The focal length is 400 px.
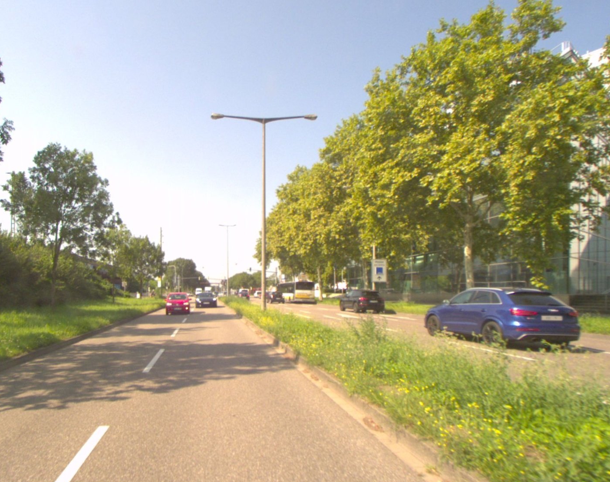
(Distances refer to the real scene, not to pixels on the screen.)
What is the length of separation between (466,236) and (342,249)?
49.5 ft

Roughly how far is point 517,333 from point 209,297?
89.2ft

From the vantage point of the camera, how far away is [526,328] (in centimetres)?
1039

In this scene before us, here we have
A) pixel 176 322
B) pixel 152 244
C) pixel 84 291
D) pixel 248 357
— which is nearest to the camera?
pixel 248 357

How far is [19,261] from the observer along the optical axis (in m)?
21.1

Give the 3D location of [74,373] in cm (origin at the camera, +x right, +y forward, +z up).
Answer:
(-475, 707, -269)

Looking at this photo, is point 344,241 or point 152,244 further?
point 152,244

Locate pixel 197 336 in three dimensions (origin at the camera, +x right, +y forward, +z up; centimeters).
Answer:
(-383, 1311, -332)

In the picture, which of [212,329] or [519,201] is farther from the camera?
[519,201]

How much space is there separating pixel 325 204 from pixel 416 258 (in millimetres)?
26968

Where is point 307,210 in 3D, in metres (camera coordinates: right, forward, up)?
(-0.33, 39.76, 2.77)

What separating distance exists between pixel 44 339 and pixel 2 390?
391 centimetres

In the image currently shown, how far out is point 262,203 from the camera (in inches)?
790

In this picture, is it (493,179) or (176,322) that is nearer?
(176,322)

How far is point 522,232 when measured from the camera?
22253 mm

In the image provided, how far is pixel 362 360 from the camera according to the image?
663cm

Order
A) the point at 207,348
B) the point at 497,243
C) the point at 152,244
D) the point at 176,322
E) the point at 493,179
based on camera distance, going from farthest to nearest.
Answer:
1. the point at 152,244
2. the point at 497,243
3. the point at 493,179
4. the point at 176,322
5. the point at 207,348

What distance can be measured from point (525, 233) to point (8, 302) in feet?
90.9

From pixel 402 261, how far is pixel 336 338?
29431 mm

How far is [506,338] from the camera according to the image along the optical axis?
428 inches

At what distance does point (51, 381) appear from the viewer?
638 centimetres

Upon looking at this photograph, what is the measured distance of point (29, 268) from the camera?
2266 cm

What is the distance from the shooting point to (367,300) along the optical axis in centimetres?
2730
